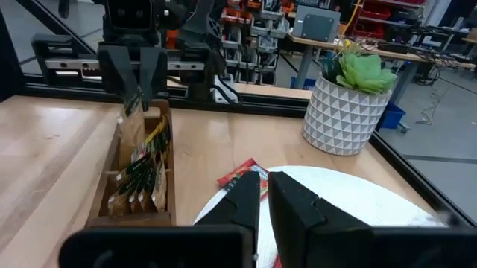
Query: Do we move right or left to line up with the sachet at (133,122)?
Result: left
